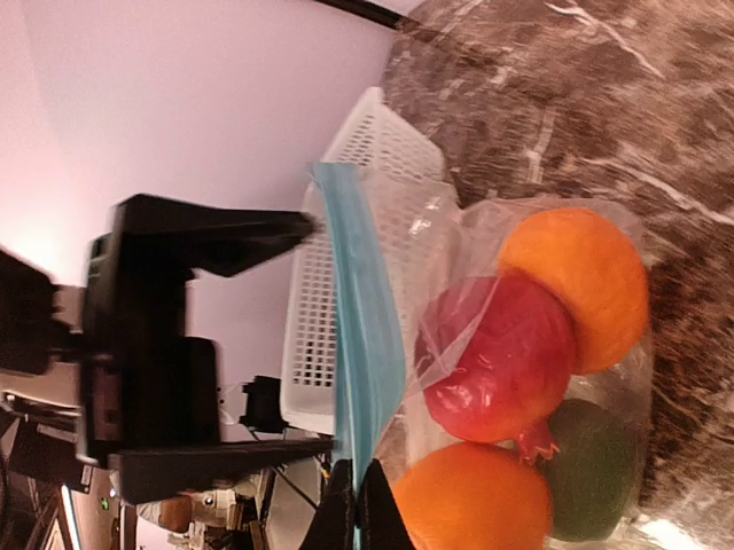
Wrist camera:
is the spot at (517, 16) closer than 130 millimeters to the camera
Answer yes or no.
no

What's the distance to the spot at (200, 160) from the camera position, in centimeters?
69 centimeters

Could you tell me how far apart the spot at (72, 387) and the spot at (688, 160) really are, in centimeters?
33 centimeters

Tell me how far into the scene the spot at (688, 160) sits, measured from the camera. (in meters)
0.16 meters

